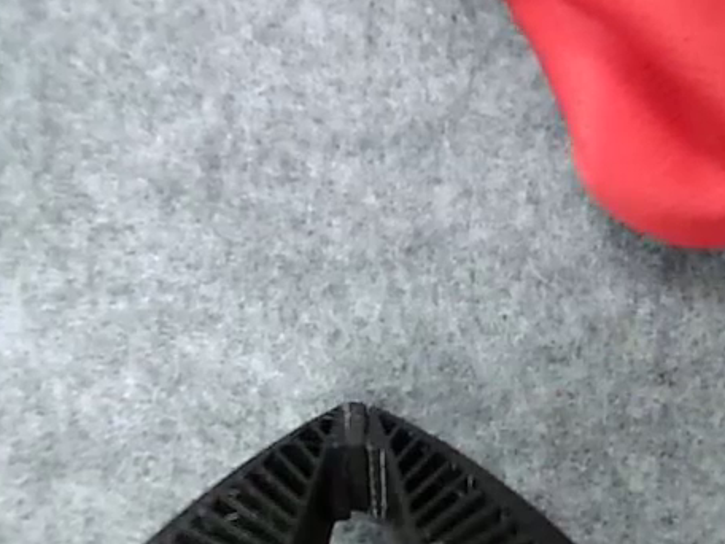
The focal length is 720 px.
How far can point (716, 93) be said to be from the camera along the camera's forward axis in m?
0.099

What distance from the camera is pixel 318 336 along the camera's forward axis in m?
0.132

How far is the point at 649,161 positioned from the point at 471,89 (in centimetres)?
3.7

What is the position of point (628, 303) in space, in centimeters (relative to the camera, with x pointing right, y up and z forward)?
(4.6, -0.5, 12.4)

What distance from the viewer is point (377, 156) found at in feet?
0.435

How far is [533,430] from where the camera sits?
0.409 feet

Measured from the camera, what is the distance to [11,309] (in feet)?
0.461

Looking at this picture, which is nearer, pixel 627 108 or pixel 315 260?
pixel 627 108

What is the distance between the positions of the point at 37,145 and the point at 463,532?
11.0cm

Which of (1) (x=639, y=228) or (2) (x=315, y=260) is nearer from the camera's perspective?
(1) (x=639, y=228)

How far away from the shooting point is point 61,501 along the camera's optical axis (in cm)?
14.0

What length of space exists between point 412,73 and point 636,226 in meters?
0.049

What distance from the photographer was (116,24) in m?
0.145

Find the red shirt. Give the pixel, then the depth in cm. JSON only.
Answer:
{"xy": [701, 77], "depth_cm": 9.9}

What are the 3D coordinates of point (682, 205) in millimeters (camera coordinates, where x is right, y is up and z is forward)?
(47, 10, 105)

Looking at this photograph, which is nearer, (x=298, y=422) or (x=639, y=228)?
(x=639, y=228)

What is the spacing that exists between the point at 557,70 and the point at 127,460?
103mm

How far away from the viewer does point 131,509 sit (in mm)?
138
